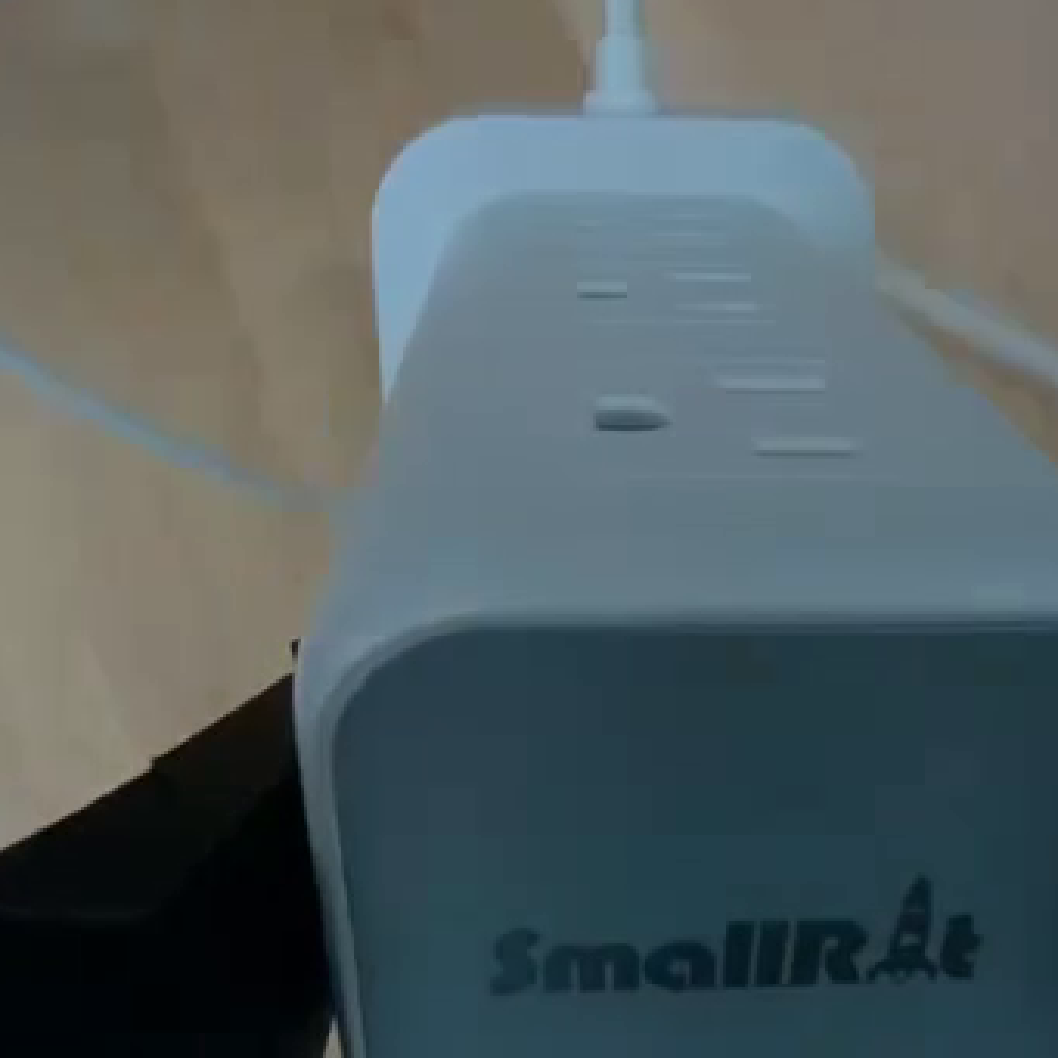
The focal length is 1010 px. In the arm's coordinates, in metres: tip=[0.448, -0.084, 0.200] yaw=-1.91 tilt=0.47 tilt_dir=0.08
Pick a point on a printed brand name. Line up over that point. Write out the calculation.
Printed brand name: pixel (733, 950)
Going straight down, the gripper lands at: (677, 684)
Gap right in the picture ≈ 0.008 m
Gap up in the picture ≈ -0.014 m
Picture right, in the arm's axes = (cos(yaw), sin(yaw)) = (cos(-1.91), sin(-1.91)) = (-0.333, -0.943)
Picture up, in the arm's axes = (-sin(yaw), cos(yaw)) = (0.943, -0.333)
Move = gap right × picture right + gap up × picture up = 0.008 × (-0.333, -0.943) + (-0.014) × (0.943, -0.333) = (-0.016, -0.003) m
Goal = tip + move = (0.448, -0.084) + (-0.016, -0.003) = (0.432, -0.087) m
Length of the move = √((-0.016)² + (-0.003)²) = 0.016 m
Lined up before the move (within 0.02 m)? 0.016 < 0.02, so yes
